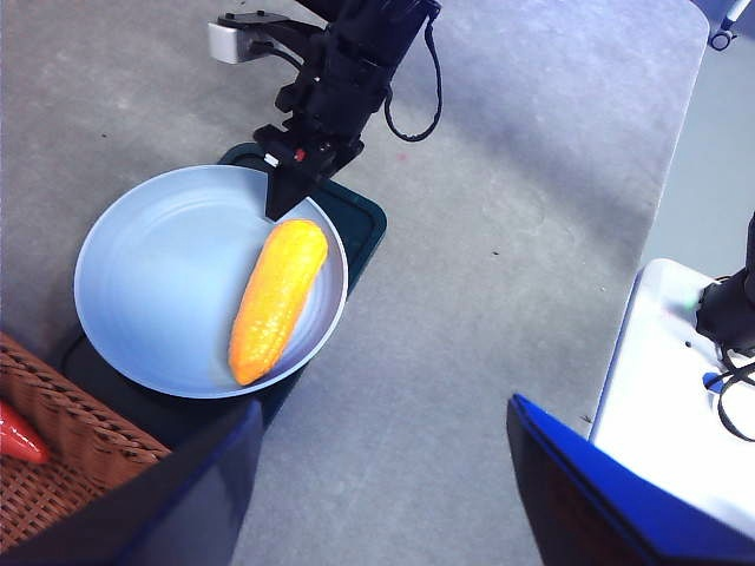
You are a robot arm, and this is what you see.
Operator: As the camera sees it, are both 'the gripper isn't left of the orange-yellow corn' and 'the orange-yellow corn isn't right of the gripper' true?
Robot: yes
Operator: Which direction, as seen by the camera, would carry the orange-yellow corn away from the carrot rather than toward it: left or right?
Robot: right
Operator: If the robot turns its camera a little to the left, does the carrot move toward the middle of the view?
Robot: yes
Operator: Ignoring the half of the frame that the part of the light-blue plate located at (165, 271) is missing from, which half remains to look at, left or right?
Robot: left
